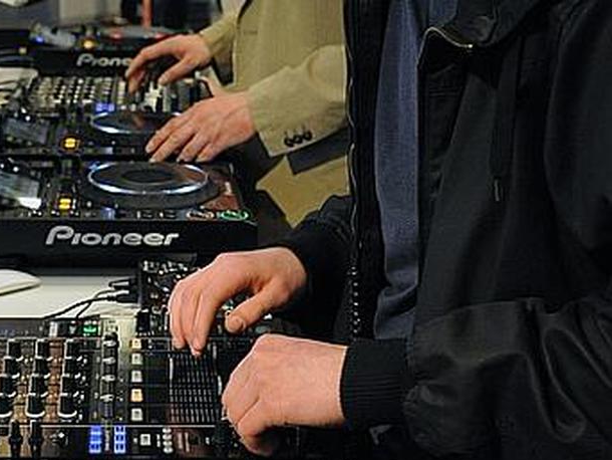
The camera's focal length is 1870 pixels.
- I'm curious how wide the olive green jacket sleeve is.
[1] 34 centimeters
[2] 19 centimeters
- [2]
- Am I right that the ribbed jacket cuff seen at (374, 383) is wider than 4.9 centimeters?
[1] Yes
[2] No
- [1]
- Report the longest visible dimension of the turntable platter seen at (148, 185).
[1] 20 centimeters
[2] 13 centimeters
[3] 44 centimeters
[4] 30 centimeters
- [1]
